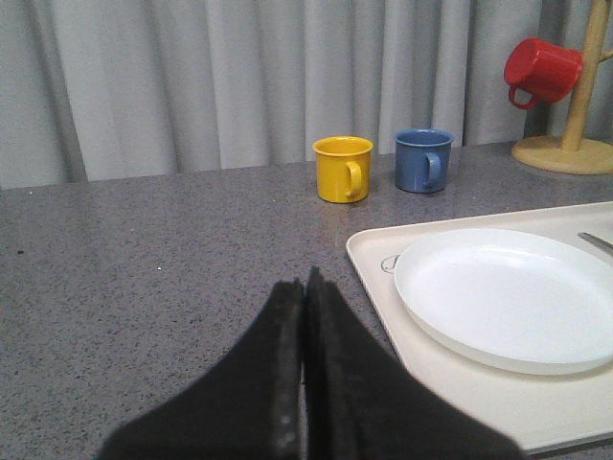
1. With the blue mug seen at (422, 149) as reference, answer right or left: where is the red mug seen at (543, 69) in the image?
Right
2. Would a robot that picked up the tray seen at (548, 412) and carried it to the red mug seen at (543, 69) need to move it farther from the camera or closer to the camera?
Farther
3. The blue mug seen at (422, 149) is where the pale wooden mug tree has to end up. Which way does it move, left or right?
Left
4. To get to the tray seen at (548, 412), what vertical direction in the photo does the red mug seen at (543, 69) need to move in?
Down
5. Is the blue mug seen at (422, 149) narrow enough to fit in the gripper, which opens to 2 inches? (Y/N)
N
